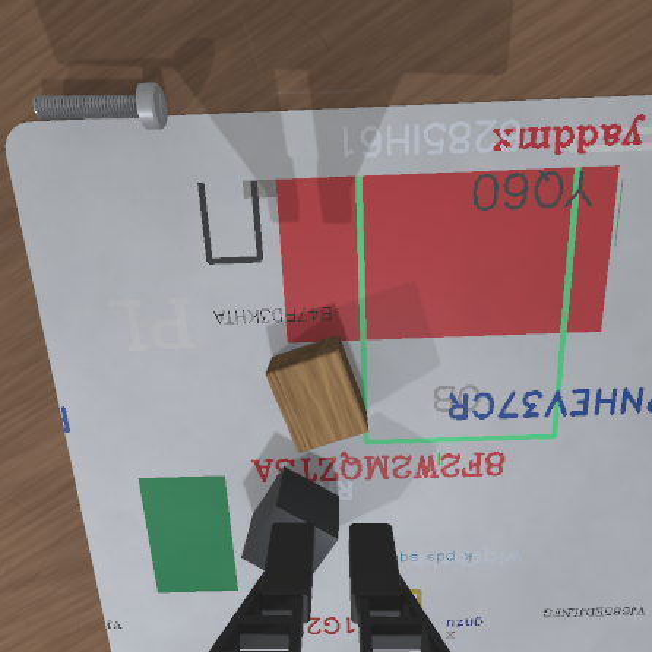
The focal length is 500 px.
distance camera the block at (317, 393)
Answer in a sentence.
The image puts the block at (317, 393) at a depth of 19.6 centimetres.

Compute the depth of the bolt at (107, 107) in camera coordinates. Answer in a sentence.
Seen from the camera, the bolt at (107, 107) lies at a depth of 17.9 centimetres.

So how far is the bolt at (107, 107) from the block at (317, 393)? Answer in a sentence.
The actual distance between the bolt at (107, 107) and the block at (317, 393) is close to 12.8 centimetres.

From this vantage point, how far off is point (503, 298)? Answer in a sentence.
Relative to the camera, point (503, 298) sits at a depth of 20.5 centimetres.

Determine whether point (124, 426) is positioned farther from the camera than point (114, 643). Reply YES or NO.
NO.

the depth at point (559, 246)? Answer in a sentence.
The distance from the camera to point (559, 246) is 19.8 centimetres.

If I'm looking through this camera, how far away is point (496, 396)? Answer in a sentence.
From the lens, point (496, 396) is about 21.7 centimetres away.

Give me the direct distance from point (114, 643) to point (559, 246). Answer in a sentence.
Measured point to point, point (114, 643) and point (559, 246) are 28.7 centimetres apart.

